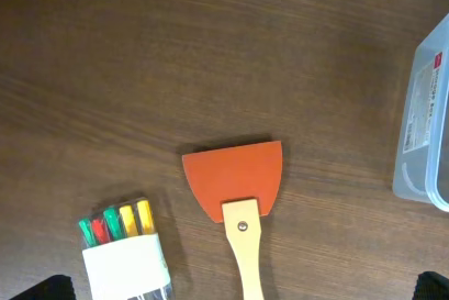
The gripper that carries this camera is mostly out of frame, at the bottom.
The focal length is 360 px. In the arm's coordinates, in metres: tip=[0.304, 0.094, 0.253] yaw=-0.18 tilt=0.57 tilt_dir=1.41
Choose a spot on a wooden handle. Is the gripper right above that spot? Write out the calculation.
Wooden handle: at (242, 217)
Going straight down, the gripper lands at: (248, 230)
Offset right in the image ≈ -0.006 m
Offset up in the image ≈ 0.013 m
Image right, in the arm's axes = (cos(yaw), sin(yaw)) = (cos(-0.18), sin(-0.18)) = (0.984, -0.179)
Image up, in the arm's axes = (-sin(yaw), cos(yaw)) = (0.179, 0.984)
Move = offset right · image right + offset up · image up = -0.006 · (0.984, -0.179) + 0.013 · (0.179, 0.984) = (-0.004, 0.014) m
New position = tip + move = (0.304, 0.094) + (-0.004, 0.014) = (0.300, 0.108) m
Distance to move = √((-0.004)² + 0.014²) = 0.015 m
Lined up (within 0.02 m)? 0.015 < 0.02, so yes
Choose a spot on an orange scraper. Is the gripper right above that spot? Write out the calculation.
Orange scraper: at (235, 173)
Going straight down, the gripper lands at: (248, 230)
Offset right in the image ≈ -0.014 m
Offset up in the image ≈ 0.055 m
Image right, in the arm's axes = (cos(yaw), sin(yaw)) = (cos(-0.18), sin(-0.18)) = (0.984, -0.179)
Image up, in the arm's axes = (-sin(yaw), cos(yaw)) = (0.179, 0.984)
Move = offset right · image right + offset up · image up = -0.014 · (0.984, -0.179) + 0.055 · (0.179, 0.984) = (-0.004, 0.057) m
New position = tip + move = (0.304, 0.094) + (-0.004, 0.057) = (0.300, 0.151) m
Distance to move = √((-0.004)² + 0.057²) = 0.057 m
Lined up (within 0.02 m)? 0.057 ≥ 0.02, so no
